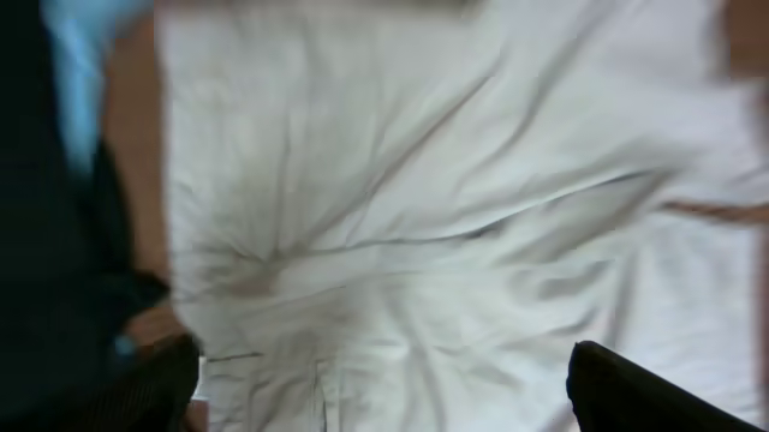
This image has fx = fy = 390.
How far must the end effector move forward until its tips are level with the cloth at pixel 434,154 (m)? 0.258 m
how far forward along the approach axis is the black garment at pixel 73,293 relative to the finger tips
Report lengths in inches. 6.3 in
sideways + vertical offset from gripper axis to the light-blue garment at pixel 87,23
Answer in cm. Left by 23.1 cm, up by 7.6 cm
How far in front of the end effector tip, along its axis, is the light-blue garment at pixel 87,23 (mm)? 262 mm
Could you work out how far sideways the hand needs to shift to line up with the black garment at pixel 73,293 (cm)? Left by 23.2 cm
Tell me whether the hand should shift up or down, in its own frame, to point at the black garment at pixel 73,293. Down
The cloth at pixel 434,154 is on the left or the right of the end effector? Right
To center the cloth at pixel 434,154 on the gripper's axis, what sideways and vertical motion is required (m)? Right by 0.041 m, down by 0.027 m
